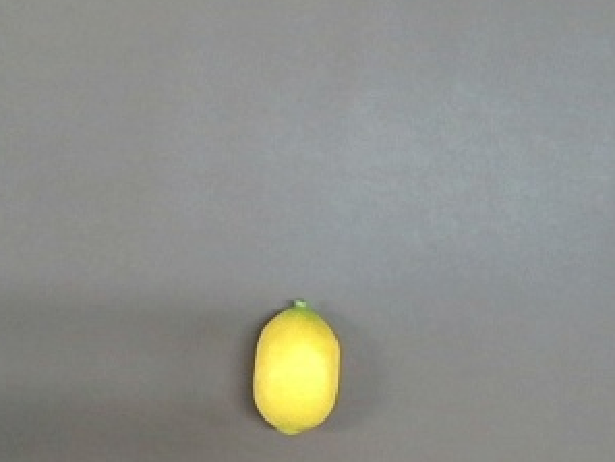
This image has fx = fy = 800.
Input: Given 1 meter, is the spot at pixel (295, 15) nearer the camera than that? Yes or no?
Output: Yes.
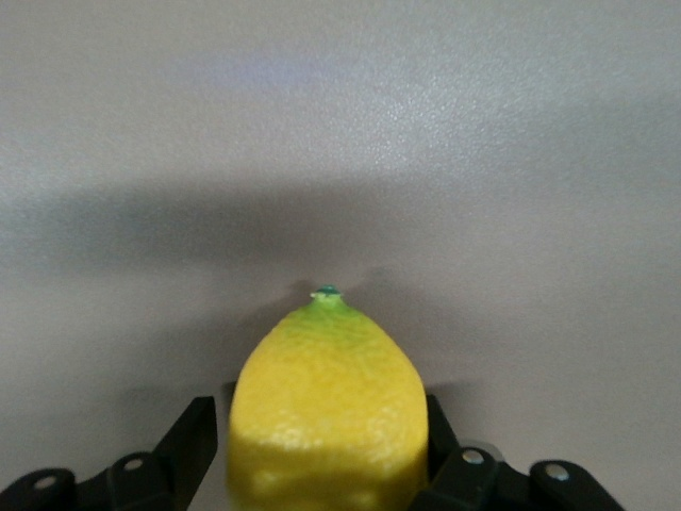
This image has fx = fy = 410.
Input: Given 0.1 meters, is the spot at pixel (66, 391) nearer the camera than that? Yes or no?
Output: No.
